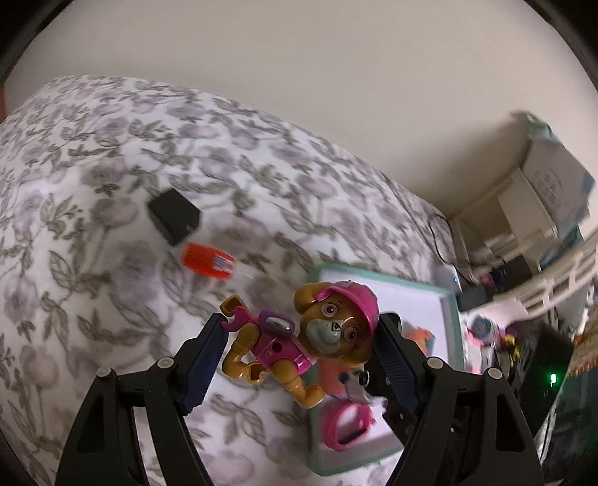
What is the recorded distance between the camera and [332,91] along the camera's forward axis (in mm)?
365

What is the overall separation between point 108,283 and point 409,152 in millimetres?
601

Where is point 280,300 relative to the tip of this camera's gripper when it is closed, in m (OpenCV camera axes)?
(-0.018, 0.011, 0.114)

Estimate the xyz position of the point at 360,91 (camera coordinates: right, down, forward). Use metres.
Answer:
(0.124, -0.328, 0.357)

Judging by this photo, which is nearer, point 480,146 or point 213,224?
point 213,224

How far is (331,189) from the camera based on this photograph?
0.362 meters

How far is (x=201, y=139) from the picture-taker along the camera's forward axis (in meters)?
0.296

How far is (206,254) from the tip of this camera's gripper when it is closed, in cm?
12.4

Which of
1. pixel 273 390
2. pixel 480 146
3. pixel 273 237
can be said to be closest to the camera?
pixel 273 390

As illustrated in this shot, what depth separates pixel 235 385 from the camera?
18.5 centimetres

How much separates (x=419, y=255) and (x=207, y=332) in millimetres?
410

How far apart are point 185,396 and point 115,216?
0.236 m

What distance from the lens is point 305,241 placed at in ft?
0.959

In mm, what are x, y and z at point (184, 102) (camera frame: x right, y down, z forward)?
(-214, -290, 319)

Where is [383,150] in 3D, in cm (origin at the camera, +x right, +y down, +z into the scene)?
(19.8, -24.7, 46.4)

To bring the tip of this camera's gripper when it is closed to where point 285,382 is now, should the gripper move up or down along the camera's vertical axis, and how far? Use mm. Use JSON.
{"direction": "down", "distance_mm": 21}

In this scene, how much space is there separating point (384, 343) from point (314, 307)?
36 mm

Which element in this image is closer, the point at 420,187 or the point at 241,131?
the point at 241,131

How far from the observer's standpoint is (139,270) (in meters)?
0.190

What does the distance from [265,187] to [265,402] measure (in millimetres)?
262

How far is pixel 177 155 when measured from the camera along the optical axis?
262 mm

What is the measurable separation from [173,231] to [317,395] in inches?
7.37

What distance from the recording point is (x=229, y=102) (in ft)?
1.199

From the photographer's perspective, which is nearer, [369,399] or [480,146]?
[369,399]

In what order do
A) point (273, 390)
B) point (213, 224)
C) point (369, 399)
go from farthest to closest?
1. point (213, 224)
2. point (273, 390)
3. point (369, 399)

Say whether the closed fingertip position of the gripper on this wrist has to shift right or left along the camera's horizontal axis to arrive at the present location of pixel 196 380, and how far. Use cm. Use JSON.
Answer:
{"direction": "left", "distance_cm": 3.7}

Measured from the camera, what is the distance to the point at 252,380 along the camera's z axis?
10.4 centimetres
